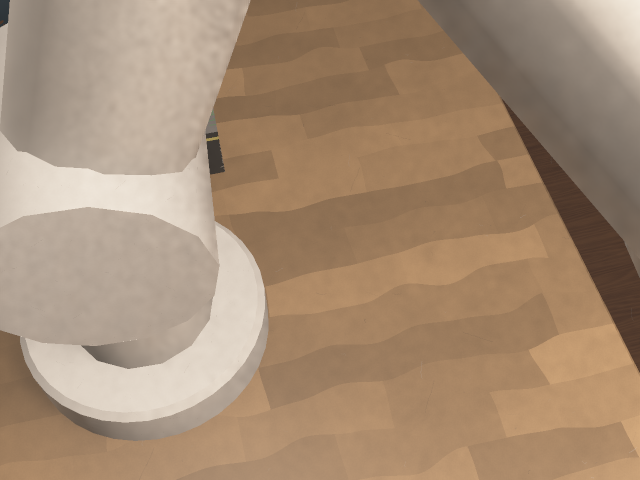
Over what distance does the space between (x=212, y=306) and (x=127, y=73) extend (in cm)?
21.9

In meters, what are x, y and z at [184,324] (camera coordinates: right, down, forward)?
(-0.072, 0.045, 0.450)

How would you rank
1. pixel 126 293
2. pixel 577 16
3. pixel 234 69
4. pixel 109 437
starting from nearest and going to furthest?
1. pixel 577 16
2. pixel 126 293
3. pixel 109 437
4. pixel 234 69

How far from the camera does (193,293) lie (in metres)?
0.376

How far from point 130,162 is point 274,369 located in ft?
0.685

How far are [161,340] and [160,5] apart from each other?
0.733 ft

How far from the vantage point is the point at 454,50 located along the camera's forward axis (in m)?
0.646

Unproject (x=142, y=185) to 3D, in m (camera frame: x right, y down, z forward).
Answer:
(-0.070, -0.021, 0.331)

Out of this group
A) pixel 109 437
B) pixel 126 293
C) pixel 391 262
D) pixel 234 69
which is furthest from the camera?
pixel 234 69

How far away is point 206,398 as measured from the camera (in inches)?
18.00

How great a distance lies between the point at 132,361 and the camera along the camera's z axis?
0.457m

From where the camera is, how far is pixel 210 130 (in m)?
0.546

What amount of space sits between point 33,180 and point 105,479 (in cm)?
21.0

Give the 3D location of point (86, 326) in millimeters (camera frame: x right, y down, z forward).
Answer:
(-107, 39, 385)

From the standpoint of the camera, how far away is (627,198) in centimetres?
18.1

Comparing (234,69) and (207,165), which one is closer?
(207,165)

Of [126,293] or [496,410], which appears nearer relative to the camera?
[126,293]

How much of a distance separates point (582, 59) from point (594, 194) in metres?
0.036

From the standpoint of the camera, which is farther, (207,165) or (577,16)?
(207,165)

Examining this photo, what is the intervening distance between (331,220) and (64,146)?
26.4 centimetres

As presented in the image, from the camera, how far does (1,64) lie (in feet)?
1.213

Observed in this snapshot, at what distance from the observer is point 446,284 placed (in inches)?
20.83

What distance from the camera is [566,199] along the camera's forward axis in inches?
65.14
